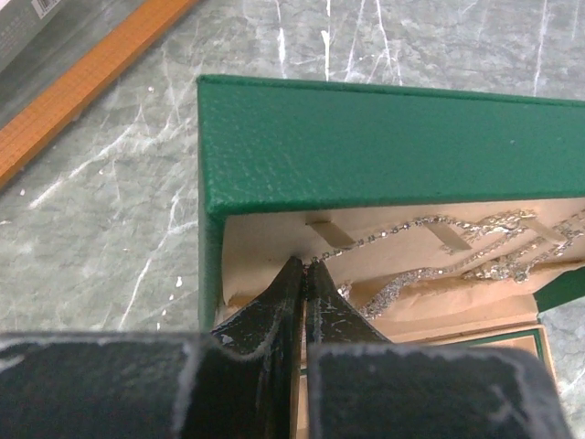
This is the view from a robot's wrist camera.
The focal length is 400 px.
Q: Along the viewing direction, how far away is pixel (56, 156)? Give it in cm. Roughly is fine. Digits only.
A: 27
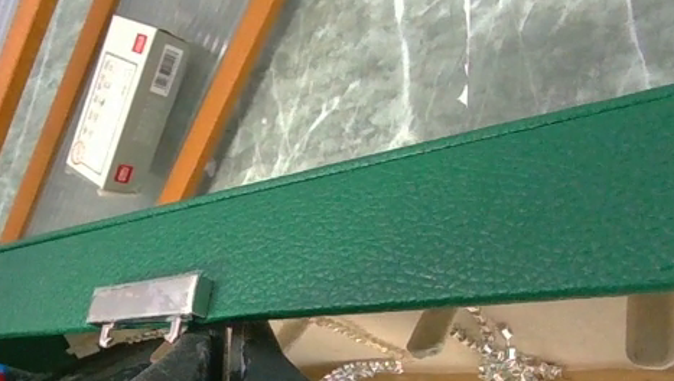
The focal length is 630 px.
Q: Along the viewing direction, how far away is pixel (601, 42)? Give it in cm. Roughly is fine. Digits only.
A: 31
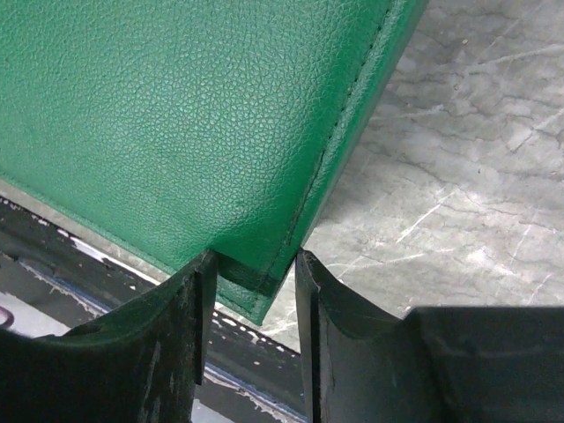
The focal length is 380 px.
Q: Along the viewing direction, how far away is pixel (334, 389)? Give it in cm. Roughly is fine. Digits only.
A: 7
